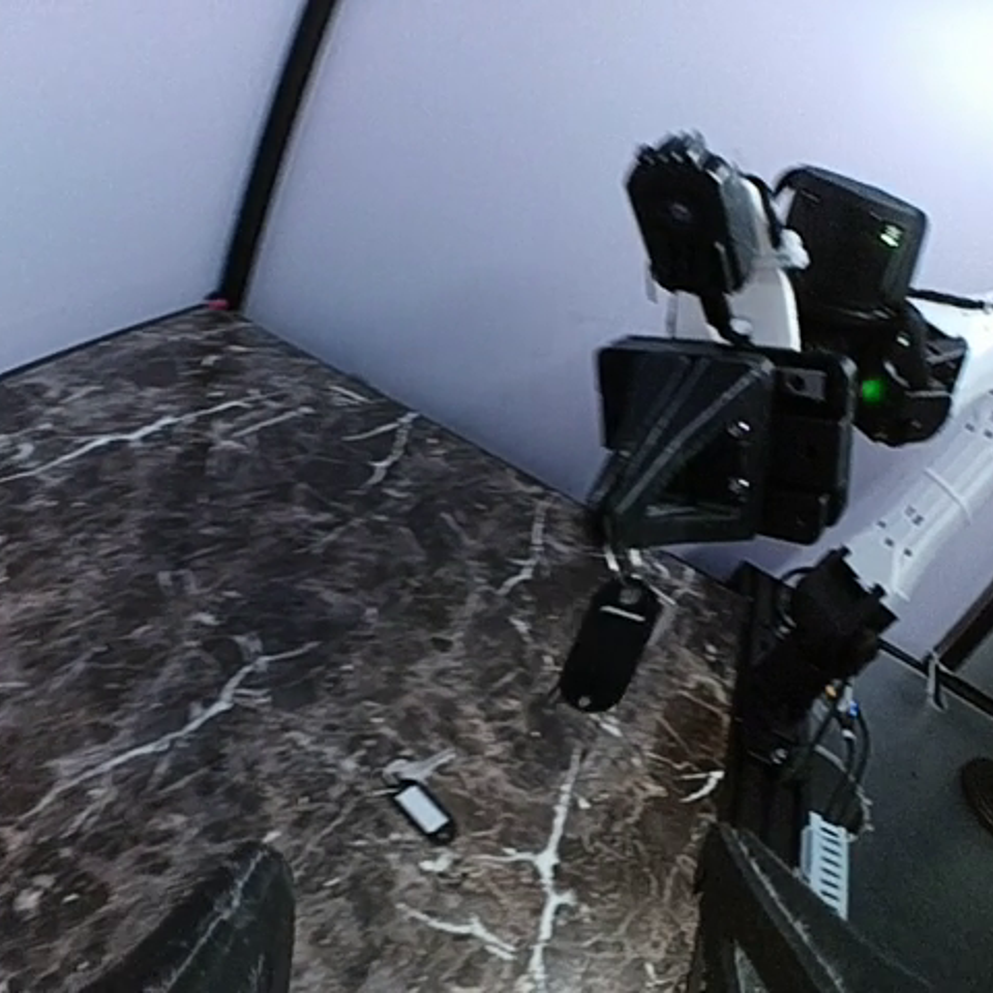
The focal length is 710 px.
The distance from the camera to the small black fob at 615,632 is 22.3 centimetres.
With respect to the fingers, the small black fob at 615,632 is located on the right.
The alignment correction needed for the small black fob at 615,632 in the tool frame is 4.0 centimetres to the right and 4.2 centimetres down.
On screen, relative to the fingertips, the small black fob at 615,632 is higher.
